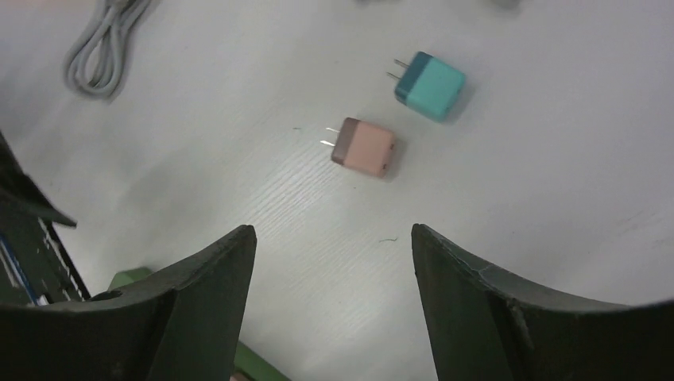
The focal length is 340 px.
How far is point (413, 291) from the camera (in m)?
0.293
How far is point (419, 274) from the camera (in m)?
0.135
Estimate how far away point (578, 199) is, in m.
0.265
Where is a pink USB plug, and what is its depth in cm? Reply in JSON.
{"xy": [366, 142], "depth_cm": 28.6}
